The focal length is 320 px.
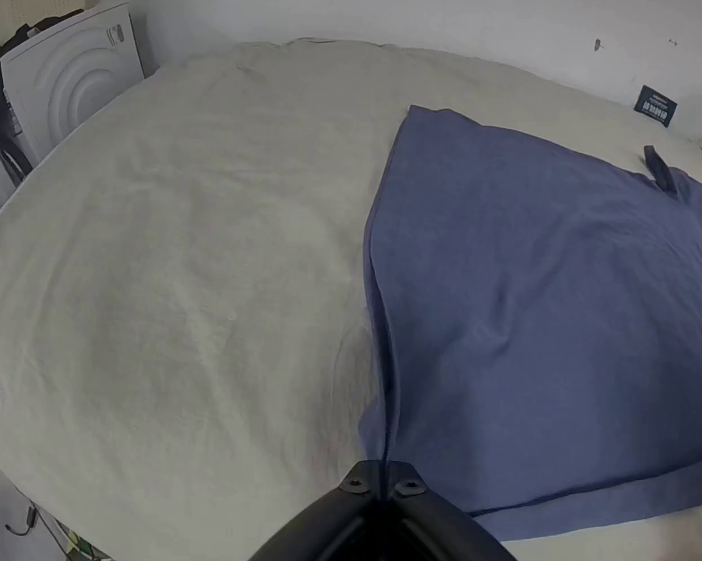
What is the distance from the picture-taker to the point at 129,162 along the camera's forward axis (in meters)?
0.398

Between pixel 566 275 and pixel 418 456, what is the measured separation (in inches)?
8.09

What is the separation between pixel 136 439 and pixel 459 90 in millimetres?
687

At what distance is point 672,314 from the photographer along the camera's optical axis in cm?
21.6

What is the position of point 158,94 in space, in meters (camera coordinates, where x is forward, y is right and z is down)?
(0.606, -0.461, -0.449)

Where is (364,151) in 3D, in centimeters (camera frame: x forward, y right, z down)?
(36.1, 1.3, -15.2)

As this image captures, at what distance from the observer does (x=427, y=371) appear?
0.194m

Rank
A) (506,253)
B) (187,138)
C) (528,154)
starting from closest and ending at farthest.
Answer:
(506,253) < (528,154) < (187,138)

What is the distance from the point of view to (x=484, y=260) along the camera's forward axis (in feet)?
0.822

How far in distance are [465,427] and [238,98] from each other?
1.972ft

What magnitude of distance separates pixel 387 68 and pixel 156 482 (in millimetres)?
777

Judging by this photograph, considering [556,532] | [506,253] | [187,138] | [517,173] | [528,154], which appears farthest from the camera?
[187,138]

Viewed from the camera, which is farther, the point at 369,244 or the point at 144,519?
the point at 369,244

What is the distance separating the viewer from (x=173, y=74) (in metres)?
0.723

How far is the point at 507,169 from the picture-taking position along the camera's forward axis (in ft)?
1.113

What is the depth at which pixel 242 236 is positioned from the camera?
281 mm

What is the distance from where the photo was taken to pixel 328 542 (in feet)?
0.185

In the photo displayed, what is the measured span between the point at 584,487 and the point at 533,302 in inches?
5.74

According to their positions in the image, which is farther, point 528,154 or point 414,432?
point 528,154

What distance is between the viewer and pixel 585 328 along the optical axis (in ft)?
0.699

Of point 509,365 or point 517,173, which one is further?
point 517,173

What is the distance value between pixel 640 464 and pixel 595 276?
17.4 centimetres

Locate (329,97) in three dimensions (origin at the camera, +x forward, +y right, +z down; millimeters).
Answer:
(481, -42, -301)
